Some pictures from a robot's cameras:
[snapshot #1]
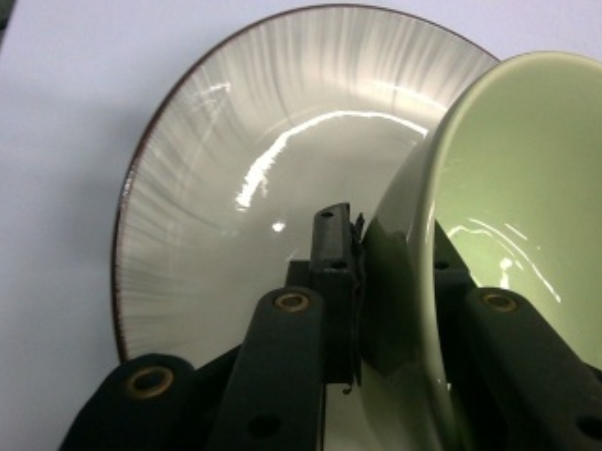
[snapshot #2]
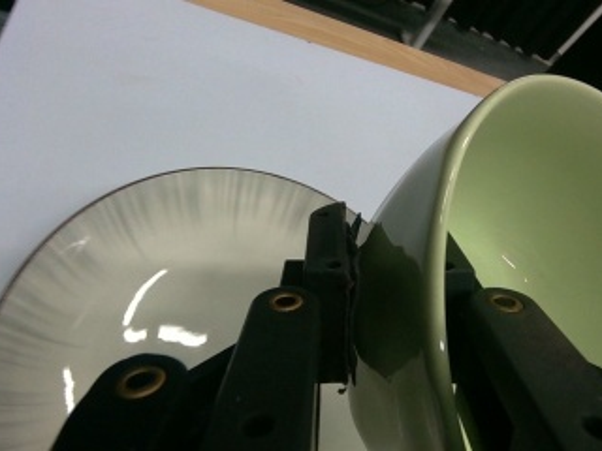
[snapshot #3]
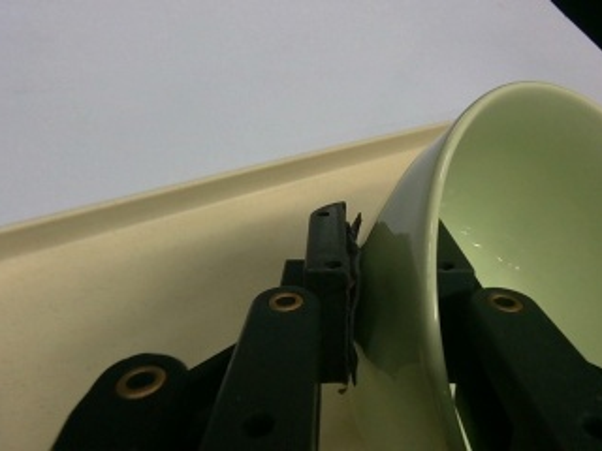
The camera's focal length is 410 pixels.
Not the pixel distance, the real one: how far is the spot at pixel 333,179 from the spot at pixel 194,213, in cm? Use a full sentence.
A straight line from the spot at pixel 333,179 to the spot at pixel 194,213 would be 7.5 cm long.
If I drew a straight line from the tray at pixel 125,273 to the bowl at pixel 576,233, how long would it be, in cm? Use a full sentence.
The distance from the tray at pixel 125,273 to the bowl at pixel 576,233 is 18.7 cm.
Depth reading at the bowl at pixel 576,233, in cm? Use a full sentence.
The camera sees the bowl at pixel 576,233 at a depth of 16.4 cm.
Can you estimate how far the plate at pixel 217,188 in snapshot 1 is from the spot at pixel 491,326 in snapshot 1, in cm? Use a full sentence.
The actual distance between the spot at pixel 491,326 in snapshot 1 and the plate at pixel 217,188 in snapshot 1 is close to 8.2 cm.
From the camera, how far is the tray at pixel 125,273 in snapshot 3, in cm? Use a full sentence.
The tray at pixel 125,273 in snapshot 3 lies at roughly 16.8 cm from the camera.
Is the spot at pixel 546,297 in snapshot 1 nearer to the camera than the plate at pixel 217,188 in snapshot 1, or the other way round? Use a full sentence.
In the comparison between the plate at pixel 217,188 in snapshot 1 and the spot at pixel 546,297 in snapshot 1, the closer to the camera is the plate at pixel 217,188 in snapshot 1.
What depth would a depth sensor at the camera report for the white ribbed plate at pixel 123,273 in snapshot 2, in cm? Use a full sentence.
In camera coordinates, the white ribbed plate at pixel 123,273 in snapshot 2 has a depth of 18.1 cm.
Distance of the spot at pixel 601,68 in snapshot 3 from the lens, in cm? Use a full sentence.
The spot at pixel 601,68 in snapshot 3 lies at roughly 40.0 cm from the camera.
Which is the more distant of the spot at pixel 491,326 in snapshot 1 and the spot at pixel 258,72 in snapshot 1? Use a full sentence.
Depth comparison of the spot at pixel 491,326 in snapshot 1 and the spot at pixel 258,72 in snapshot 1: the farther is the spot at pixel 258,72 in snapshot 1.
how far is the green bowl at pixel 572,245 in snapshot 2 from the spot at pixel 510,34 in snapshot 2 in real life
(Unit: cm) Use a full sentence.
Between the spot at pixel 510,34 in snapshot 2 and the green bowl at pixel 572,245 in snapshot 2, the distance is 257.9 cm.
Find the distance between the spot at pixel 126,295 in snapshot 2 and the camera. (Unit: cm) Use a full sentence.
The spot at pixel 126,295 in snapshot 2 has a depth from the camera of 17.9 cm.
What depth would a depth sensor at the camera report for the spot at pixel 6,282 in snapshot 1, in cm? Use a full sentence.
The spot at pixel 6,282 in snapshot 1 appears at a camera distance of 10.6 cm.
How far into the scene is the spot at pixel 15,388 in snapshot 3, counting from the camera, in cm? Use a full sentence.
The picture puts the spot at pixel 15,388 in snapshot 3 at a depth of 14.2 cm.
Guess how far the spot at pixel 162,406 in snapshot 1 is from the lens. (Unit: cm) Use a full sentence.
The depth of the spot at pixel 162,406 in snapshot 1 is 5.6 cm.
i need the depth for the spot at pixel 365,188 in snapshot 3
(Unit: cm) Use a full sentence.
Looking through the camera, the spot at pixel 365,188 in snapshot 3 is about 22.2 cm away.
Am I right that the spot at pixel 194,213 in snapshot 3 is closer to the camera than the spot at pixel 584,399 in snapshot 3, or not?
nope
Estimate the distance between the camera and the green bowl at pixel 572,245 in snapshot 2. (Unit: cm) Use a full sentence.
Seen from the camera, the green bowl at pixel 572,245 in snapshot 2 lies at a depth of 16.5 cm.
